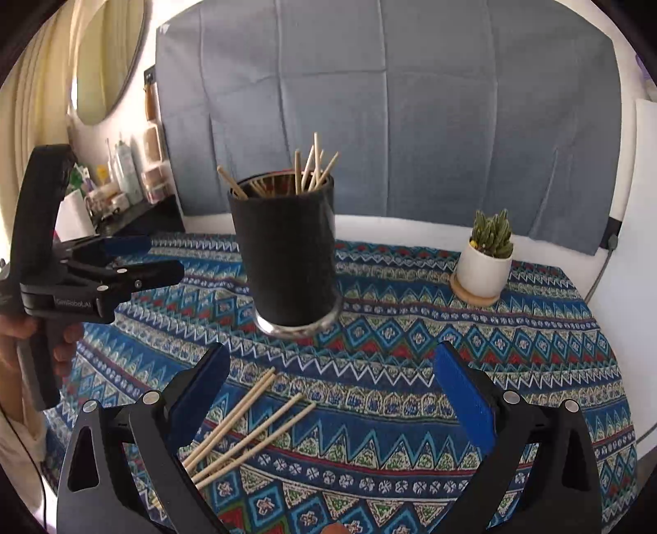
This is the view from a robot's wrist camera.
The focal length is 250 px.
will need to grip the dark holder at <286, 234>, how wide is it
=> 9.5 cm.
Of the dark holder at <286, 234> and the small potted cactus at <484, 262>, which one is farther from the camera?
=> The small potted cactus.
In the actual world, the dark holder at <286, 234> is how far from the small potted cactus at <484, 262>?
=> 24.1 cm.
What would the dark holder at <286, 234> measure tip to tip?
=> 19.5 cm.
